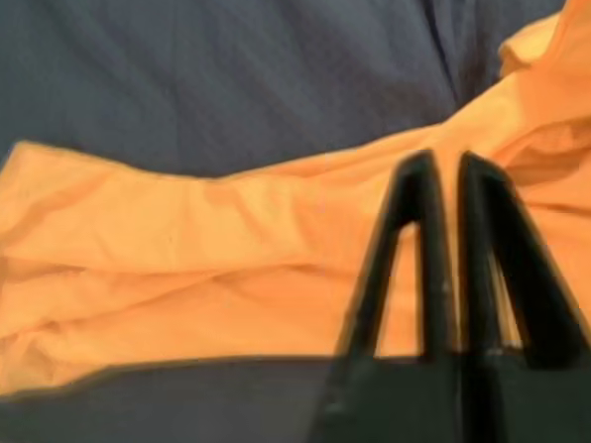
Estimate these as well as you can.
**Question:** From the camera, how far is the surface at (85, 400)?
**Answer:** About 40.6 centimetres

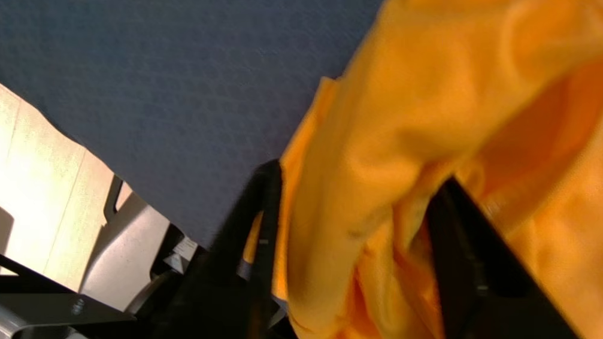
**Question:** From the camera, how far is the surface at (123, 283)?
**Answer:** About 72.0 centimetres

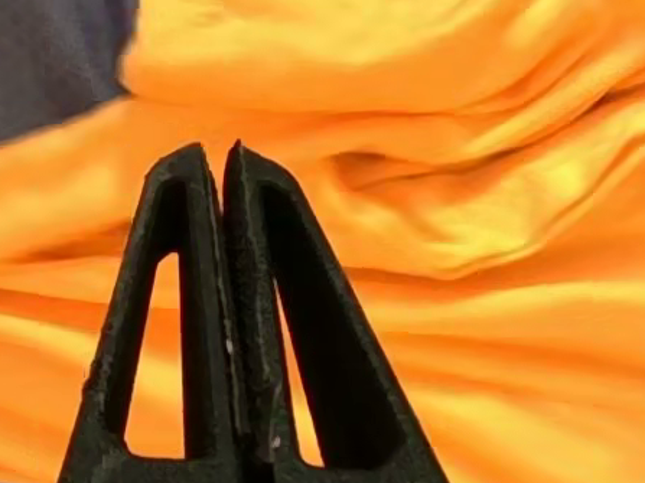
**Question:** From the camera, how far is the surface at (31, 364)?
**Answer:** About 30.1 centimetres

